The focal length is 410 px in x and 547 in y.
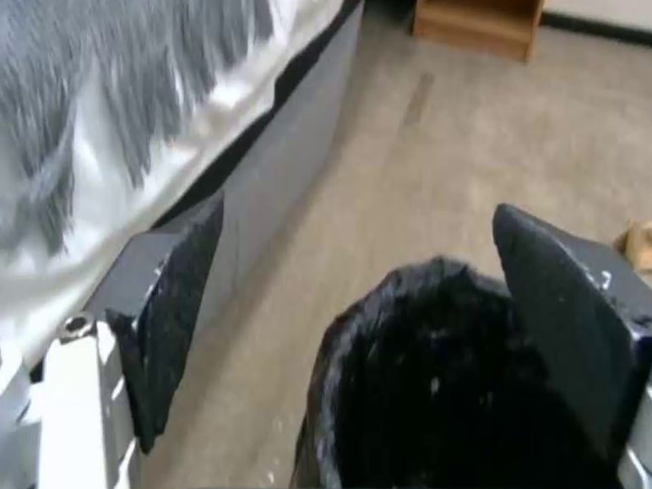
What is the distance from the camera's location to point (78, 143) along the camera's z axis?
0.279 metres

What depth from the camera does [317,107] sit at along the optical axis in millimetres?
843

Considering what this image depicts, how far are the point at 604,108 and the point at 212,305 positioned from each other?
121.0 centimetres

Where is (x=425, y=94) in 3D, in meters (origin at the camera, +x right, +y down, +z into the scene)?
(0.297, -0.340, 1.223)

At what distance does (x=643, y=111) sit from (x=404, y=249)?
36.28 inches

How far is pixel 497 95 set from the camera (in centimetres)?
123.0

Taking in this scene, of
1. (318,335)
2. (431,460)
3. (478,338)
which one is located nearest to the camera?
(478,338)

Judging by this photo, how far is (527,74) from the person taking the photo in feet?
4.336

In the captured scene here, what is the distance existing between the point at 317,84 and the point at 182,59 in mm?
492

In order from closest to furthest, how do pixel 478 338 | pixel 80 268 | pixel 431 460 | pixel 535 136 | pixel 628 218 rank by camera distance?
pixel 80 268
pixel 478 338
pixel 431 460
pixel 628 218
pixel 535 136

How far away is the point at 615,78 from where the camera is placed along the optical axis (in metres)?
1.331

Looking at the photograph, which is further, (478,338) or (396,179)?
(396,179)

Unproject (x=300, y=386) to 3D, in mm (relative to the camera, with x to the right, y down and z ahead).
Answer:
(-42, 167, 654)

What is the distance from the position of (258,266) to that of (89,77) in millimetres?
536

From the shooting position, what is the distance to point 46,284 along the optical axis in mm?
281

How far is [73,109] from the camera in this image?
10.66 inches

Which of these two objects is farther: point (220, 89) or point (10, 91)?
point (220, 89)

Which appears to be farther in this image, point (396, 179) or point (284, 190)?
point (396, 179)

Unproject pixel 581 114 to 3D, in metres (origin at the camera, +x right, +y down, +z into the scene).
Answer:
(0.747, -0.286, 1.183)

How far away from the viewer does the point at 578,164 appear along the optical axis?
3.387 ft

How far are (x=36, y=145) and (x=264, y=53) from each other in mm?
285

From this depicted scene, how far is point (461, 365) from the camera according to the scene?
42.8cm

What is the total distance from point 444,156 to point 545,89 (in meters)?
0.500
